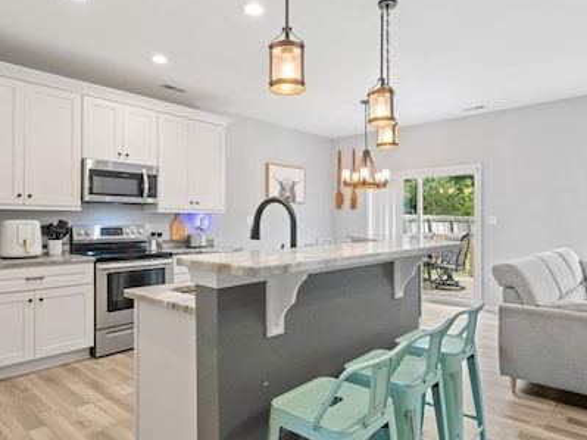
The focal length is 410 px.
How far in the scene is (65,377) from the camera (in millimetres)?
3299

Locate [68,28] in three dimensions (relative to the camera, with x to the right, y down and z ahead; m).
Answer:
(-1.70, -1.44, 3.20)

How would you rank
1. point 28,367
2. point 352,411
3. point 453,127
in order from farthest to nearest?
point 453,127, point 28,367, point 352,411

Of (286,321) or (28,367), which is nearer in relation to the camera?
(286,321)

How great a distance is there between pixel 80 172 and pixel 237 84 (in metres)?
1.80

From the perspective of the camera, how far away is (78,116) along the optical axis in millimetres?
3896

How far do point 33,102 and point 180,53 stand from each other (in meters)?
1.31

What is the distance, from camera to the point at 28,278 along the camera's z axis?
3.36 meters

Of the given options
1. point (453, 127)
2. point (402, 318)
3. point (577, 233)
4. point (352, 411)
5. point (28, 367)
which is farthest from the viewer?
point (453, 127)

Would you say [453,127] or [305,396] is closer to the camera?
[305,396]

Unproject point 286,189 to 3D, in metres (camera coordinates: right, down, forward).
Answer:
(-0.10, -0.47, 6.41)

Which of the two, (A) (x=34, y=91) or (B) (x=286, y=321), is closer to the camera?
(B) (x=286, y=321)

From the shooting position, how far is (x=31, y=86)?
11.8 ft

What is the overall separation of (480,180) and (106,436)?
205 inches

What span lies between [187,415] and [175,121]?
3.76 meters

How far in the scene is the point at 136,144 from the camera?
4331 millimetres

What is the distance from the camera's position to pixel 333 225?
7.34m

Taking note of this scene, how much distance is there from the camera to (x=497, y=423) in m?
2.52

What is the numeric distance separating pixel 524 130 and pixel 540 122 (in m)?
0.20

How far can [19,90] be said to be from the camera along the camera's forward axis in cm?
353

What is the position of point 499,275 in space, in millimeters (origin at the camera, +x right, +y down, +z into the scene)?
(1579, 429, 3112)

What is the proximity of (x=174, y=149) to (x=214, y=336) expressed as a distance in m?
3.69

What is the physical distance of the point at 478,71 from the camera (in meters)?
4.04
